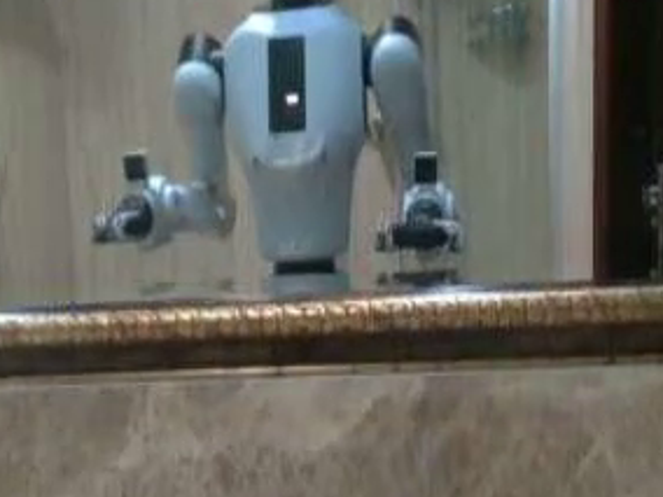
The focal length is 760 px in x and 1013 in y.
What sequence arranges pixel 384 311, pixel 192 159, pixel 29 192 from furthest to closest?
pixel 29 192
pixel 192 159
pixel 384 311

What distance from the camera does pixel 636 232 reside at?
5.692 feet

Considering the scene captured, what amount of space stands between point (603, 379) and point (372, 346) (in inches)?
8.10

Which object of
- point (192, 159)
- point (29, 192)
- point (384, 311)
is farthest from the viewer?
point (29, 192)

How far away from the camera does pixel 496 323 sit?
2.189 feet

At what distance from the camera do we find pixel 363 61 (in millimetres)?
1539

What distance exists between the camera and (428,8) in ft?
9.416

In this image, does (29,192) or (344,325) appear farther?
(29,192)

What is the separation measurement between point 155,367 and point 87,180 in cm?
231.6

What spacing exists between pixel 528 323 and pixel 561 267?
1.702 metres

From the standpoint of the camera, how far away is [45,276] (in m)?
2.838

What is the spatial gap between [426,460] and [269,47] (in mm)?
950

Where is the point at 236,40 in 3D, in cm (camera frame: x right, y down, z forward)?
(-17.5, -28.5, 145.8)

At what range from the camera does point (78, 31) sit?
114.63 inches

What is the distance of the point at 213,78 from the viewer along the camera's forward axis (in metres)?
1.565

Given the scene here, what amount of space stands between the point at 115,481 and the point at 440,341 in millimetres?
322

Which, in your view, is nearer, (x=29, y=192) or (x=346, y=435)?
(x=346, y=435)

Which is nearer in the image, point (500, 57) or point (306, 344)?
point (306, 344)

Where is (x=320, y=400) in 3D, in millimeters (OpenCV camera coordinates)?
(-10, 105, 693)

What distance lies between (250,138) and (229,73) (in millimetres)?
121

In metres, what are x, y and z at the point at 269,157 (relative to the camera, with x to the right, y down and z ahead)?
(-0.117, -0.126, 1.474)

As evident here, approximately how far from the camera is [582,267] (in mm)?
2154

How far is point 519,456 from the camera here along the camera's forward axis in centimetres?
67.3
